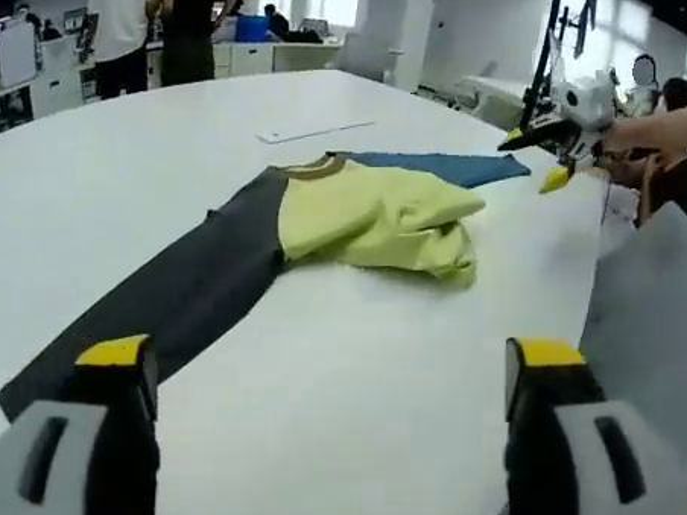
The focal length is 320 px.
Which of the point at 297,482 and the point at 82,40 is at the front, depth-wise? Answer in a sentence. The point at 297,482 is the nearer one.
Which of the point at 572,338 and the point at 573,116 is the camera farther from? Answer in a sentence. The point at 573,116, it's more distant.
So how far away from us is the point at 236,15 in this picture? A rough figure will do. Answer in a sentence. It's about 2.11 meters away.
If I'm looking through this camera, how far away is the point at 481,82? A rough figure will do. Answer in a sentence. That's 2.08 meters.
